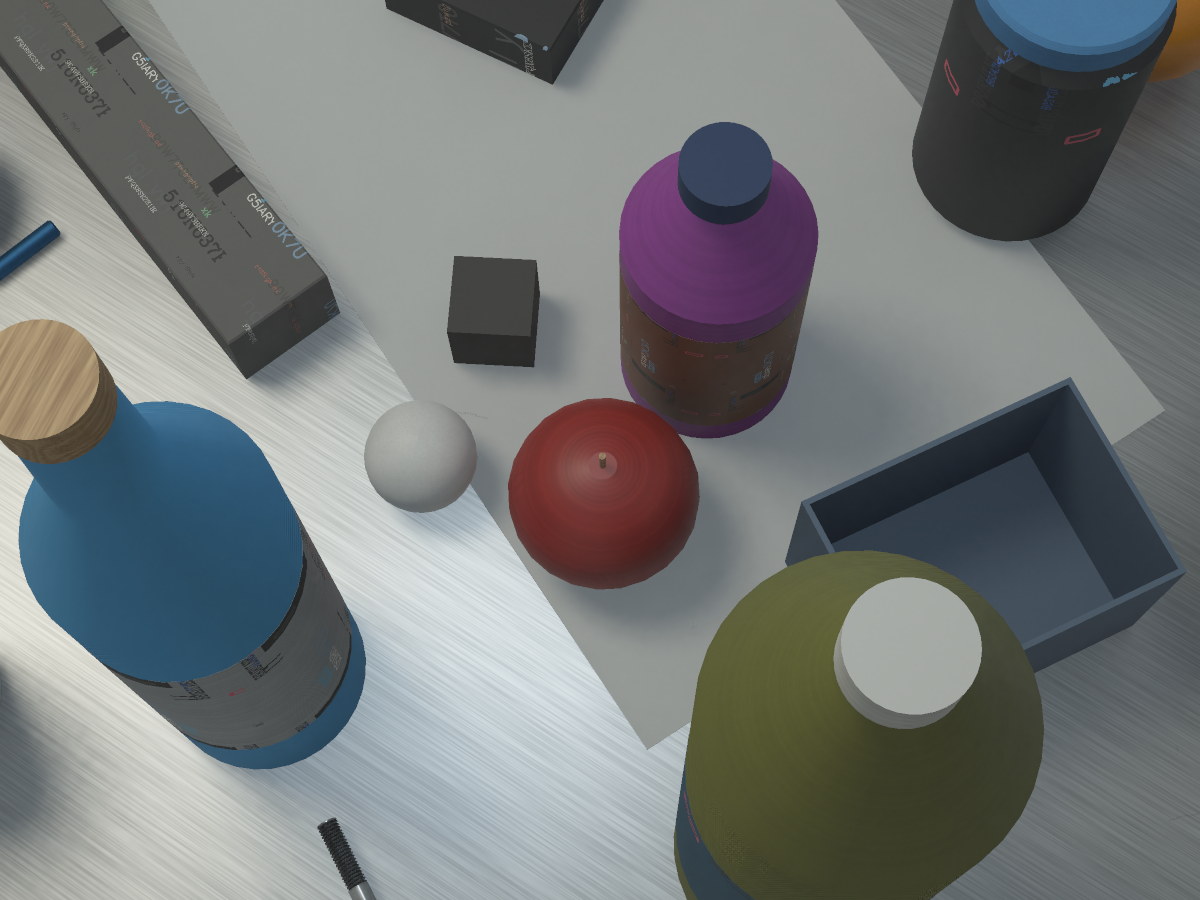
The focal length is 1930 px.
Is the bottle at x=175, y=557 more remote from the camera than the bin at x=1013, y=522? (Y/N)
N
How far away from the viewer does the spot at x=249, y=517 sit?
I'd say 0.540 m.
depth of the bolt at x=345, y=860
Close to 0.696 m.
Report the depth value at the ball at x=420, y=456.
0.713 m from the camera.
